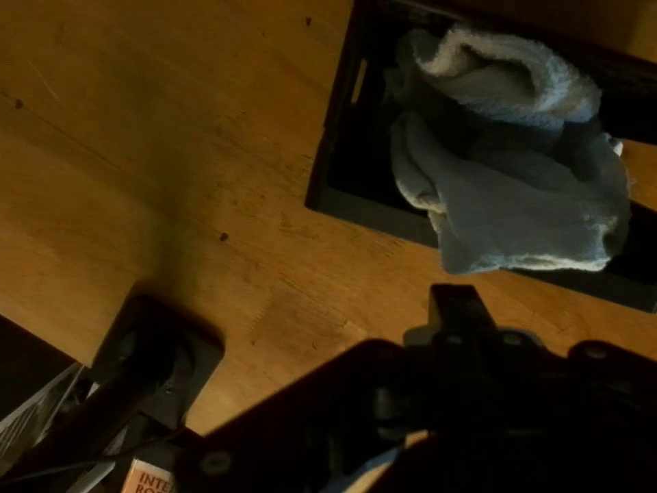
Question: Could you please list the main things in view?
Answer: Crumpled cloth, dark tray, black gripper, black stand base

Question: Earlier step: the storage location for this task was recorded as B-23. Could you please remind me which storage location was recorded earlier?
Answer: The storage location recorded earlier was B-23.

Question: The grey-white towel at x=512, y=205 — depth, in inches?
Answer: 6.6

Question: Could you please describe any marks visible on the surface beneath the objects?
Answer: It has a few small dark spots and some thin lines and scratches.

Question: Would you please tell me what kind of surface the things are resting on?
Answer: They are resting on a warm brown wooden surface.

